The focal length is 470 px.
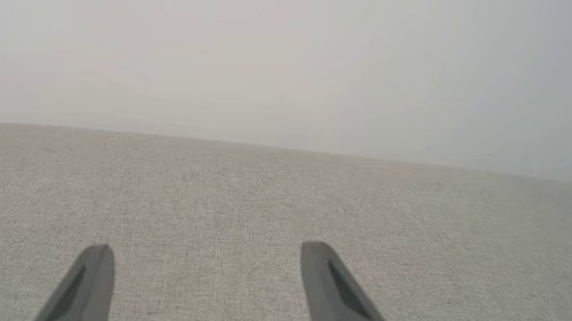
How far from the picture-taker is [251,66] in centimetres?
72.4

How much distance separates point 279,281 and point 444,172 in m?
0.295

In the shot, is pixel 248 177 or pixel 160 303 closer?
pixel 160 303

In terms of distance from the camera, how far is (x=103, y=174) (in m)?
0.403

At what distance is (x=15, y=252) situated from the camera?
291 mm

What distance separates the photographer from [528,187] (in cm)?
53.4

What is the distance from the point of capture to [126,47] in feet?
2.256

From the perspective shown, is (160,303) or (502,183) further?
(502,183)

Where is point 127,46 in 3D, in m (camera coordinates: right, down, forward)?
(-0.232, -0.168, 0.688)

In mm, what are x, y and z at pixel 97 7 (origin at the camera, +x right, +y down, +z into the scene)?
(-266, -218, 661)

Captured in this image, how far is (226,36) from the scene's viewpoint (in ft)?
2.299

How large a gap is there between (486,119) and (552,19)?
0.161 m

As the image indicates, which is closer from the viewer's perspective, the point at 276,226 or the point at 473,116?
the point at 276,226

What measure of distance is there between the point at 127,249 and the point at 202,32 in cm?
45.5

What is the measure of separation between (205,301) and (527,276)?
0.792 feet

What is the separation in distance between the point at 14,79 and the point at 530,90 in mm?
793

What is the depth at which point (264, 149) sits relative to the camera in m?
0.526

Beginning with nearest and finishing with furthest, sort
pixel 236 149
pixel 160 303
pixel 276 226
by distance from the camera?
pixel 160 303 → pixel 276 226 → pixel 236 149

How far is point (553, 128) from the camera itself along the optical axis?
0.829 meters

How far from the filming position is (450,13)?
731 mm

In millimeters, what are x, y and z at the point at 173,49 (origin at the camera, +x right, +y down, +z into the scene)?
(-166, -163, 698)

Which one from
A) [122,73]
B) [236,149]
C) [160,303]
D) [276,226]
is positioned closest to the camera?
[160,303]

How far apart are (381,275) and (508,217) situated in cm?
17.9
